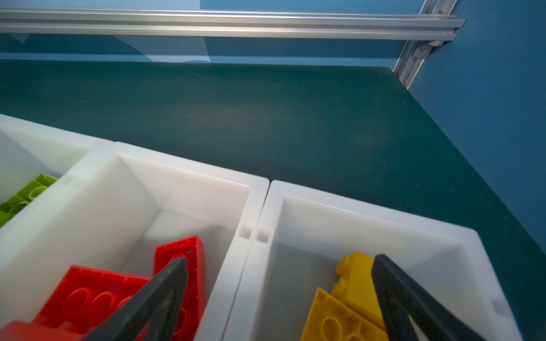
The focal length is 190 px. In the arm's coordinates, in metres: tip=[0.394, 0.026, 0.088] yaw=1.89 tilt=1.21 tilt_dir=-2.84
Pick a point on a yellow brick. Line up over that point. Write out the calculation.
Yellow brick: at (334, 323)
Spot straight below the gripper: (271, 266)
Offset right in the picture: about 0.041 m
Offset up in the picture: about -0.019 m
Picture right, in the arm's axes = (cos(yaw), sin(yaw)) = (cos(1.89), sin(1.89)) = (-0.314, 0.949)
Picture up, in the arm's axes = (-sin(yaw), cos(yaw)) = (-0.949, -0.314)
Move = offset right * picture right + offset up * picture up = 0.041 * (-0.314, 0.949) + (-0.019) * (-0.949, -0.314) = (0.005, 0.045) m
Target = tip + move = (0.394, 0.026) + (0.005, 0.045) = (0.399, 0.071) m
Distance to move = sqrt(0.005^2 + 0.045^2) = 0.045 m
Already lined up (within 0.02 m)? 0.045 >= 0.02, so no
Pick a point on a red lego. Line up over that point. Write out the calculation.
Red lego: at (186, 247)
Spot straight below the gripper: (271, 266)
Offset right in the picture: about -0.065 m
Offset up in the picture: about 0.027 m
Picture right, in the arm's axes = (cos(yaw), sin(yaw)) = (cos(1.89), sin(1.89)) = (-0.314, 0.949)
Picture up, in the arm's axes = (-sin(yaw), cos(yaw)) = (-0.949, -0.314)
Move = offset right * picture right + offset up * picture up = -0.065 * (-0.314, 0.949) + 0.027 * (-0.949, -0.314) = (-0.005, -0.070) m
Target = tip + move = (0.394, 0.026) + (-0.005, -0.070) = (0.389, -0.044) m
Distance to move = sqrt((-0.005)^2 + (-0.070)^2) = 0.070 m
Already lined up (within 0.02 m)? 0.070 >= 0.02, so no
